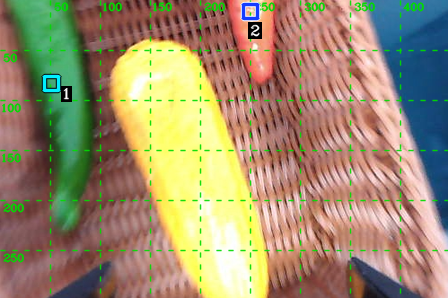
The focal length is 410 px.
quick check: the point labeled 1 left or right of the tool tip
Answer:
Left.
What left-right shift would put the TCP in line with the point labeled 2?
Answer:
9 millimetres to the right.
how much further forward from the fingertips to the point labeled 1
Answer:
Approximately 104 millimetres.
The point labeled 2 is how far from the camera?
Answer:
Approximately 225 millimetres.
